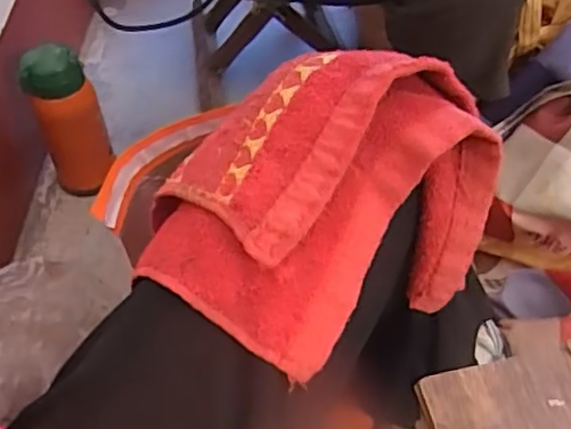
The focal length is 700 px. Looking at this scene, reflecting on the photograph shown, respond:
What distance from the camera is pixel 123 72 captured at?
106.5 cm

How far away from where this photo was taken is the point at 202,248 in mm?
357

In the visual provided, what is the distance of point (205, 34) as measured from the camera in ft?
3.646

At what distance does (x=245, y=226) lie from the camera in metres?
0.345

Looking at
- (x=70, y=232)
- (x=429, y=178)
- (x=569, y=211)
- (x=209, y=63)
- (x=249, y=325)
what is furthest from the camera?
(x=209, y=63)

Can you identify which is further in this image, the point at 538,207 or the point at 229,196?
the point at 538,207

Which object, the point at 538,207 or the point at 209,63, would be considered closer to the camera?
the point at 538,207

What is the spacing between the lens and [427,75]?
14.36 inches

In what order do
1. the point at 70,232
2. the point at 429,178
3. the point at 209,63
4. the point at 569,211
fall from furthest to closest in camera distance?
1. the point at 209,63
2. the point at 70,232
3. the point at 569,211
4. the point at 429,178

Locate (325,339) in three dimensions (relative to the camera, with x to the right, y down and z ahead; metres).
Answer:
(0.019, 0.061, 0.341)

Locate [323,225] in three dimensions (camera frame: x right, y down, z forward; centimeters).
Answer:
(1.9, 0.5, 34.8)

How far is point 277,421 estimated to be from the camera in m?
0.371

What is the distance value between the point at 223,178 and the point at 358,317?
0.122 m

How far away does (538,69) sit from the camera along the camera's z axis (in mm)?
731

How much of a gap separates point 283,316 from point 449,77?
15.0 centimetres

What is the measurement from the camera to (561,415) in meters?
0.387

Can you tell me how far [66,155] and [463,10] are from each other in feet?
1.872

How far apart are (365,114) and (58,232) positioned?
641 mm

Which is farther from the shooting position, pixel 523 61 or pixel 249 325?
pixel 523 61

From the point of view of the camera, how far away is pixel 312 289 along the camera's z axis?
344 mm

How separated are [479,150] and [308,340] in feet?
0.458

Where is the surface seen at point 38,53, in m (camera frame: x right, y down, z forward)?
(-0.274, -0.179, 0.765)

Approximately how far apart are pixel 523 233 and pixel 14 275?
51.2 cm
